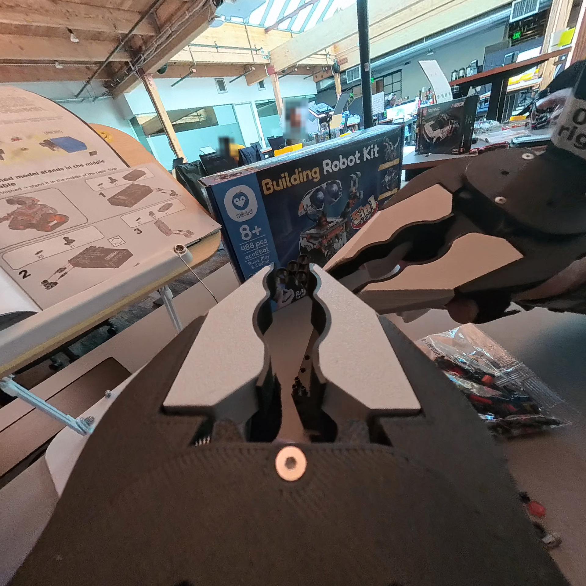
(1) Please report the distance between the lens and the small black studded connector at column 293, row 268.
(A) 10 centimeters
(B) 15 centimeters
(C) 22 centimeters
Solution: (B) 15 centimeters
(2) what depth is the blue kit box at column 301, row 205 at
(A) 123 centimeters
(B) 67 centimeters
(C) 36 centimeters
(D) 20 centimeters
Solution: (C) 36 centimeters
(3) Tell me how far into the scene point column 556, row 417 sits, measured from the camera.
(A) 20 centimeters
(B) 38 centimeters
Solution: (A) 20 centimeters
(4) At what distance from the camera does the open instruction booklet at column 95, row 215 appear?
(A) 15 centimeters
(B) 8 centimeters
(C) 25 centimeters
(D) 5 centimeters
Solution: (C) 25 centimeters
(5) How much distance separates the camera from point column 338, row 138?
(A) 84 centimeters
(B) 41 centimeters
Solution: (B) 41 centimeters
